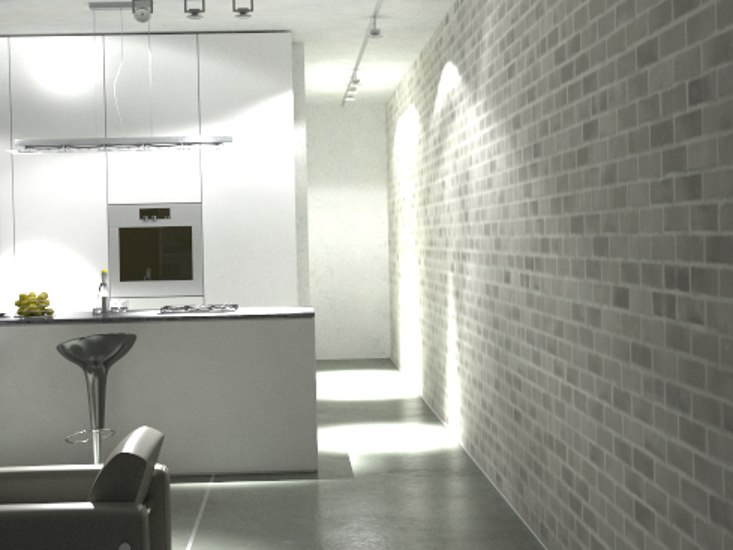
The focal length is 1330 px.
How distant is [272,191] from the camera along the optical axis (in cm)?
995

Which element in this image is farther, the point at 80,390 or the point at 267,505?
the point at 80,390

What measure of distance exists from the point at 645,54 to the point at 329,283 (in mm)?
11602

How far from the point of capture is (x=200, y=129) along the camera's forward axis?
32.8 ft

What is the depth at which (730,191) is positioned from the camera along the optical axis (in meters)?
3.42

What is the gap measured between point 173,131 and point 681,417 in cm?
661

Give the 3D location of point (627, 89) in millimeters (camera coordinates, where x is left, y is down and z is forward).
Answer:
(-866, -618, 4433)

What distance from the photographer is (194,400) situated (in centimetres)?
806

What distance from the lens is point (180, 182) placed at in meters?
9.91

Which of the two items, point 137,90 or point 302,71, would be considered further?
point 302,71

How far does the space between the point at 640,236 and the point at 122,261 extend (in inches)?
245

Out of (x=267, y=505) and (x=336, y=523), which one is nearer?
(x=336, y=523)

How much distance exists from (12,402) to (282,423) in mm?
1637

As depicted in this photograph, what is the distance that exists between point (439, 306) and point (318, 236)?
5547mm

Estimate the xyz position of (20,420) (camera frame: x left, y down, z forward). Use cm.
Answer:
(210, 88, 801)

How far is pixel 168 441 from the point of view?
8.06m

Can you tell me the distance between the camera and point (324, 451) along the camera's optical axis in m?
8.93

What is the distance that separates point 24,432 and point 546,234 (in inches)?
147

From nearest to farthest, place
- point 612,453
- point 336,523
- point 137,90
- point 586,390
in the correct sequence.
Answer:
1. point 612,453
2. point 586,390
3. point 336,523
4. point 137,90

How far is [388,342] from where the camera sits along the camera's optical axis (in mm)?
15751

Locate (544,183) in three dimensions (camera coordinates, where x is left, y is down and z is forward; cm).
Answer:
(-79, -41, 591)

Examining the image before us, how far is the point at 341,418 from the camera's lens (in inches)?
415

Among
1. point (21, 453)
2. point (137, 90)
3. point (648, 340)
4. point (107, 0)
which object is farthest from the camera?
point (137, 90)
